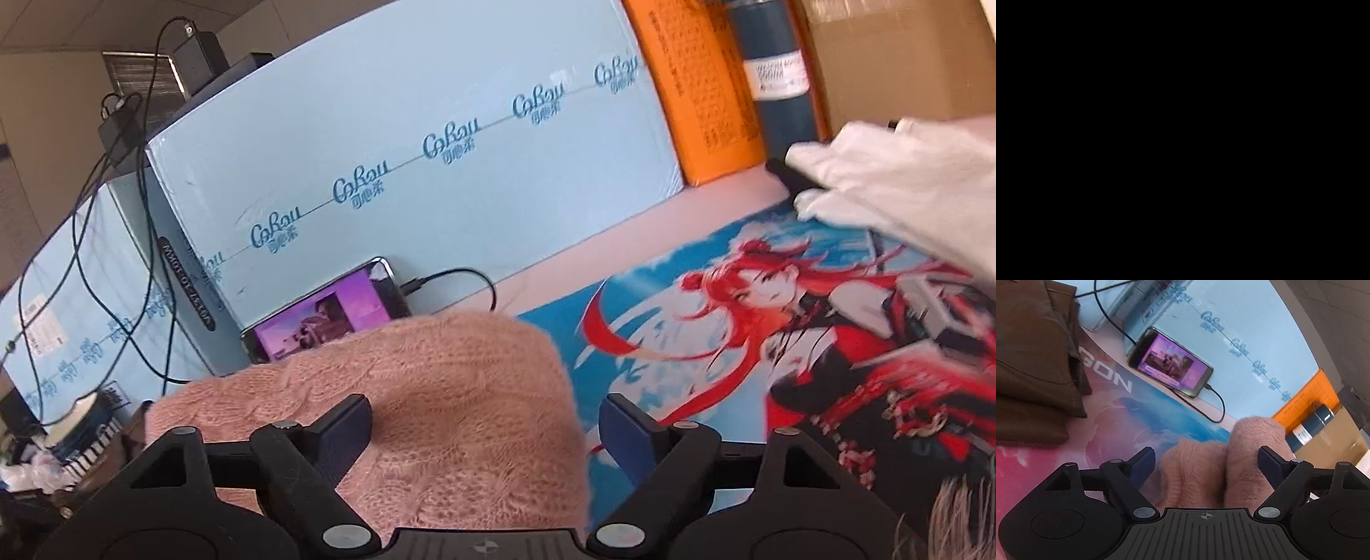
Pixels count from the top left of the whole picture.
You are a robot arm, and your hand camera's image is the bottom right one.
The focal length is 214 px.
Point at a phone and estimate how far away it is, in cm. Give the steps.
Position in the image: (1172, 363)
Endpoints: (1159, 382), (1182, 346)
Size in pixels = √((1182 - 1159)² + (382 - 346)²) = 43 px
Real size ≈ 7.4 cm
Depth = focal length · real size / size in pixels = 214 · 7.4 / 43 = 36.8 cm
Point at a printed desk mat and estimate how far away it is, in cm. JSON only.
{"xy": [1178, 419], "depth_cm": 31.5}
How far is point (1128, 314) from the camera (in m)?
0.460
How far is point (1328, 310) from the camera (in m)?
3.205
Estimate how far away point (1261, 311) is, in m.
0.378
